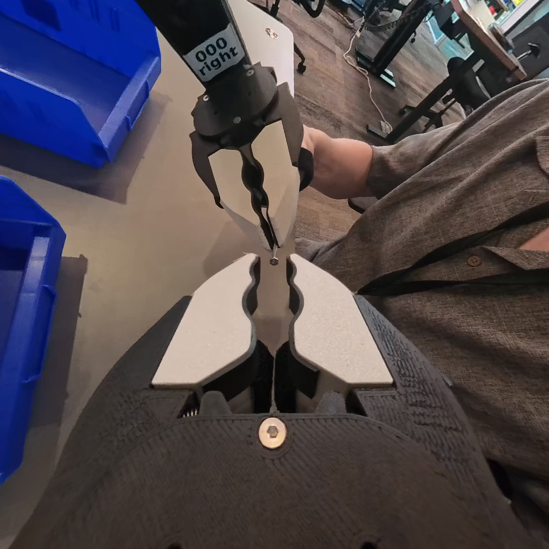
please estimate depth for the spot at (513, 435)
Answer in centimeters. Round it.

About 20 cm.

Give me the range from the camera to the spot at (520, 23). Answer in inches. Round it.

About 120 in.

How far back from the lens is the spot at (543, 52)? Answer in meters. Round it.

It's 1.92 m away.

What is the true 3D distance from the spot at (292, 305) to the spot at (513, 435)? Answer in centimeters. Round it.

About 26 cm apart.

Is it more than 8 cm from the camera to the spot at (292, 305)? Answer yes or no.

yes

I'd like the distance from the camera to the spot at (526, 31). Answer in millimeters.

The camera is 2031 mm from the spot at (526, 31).

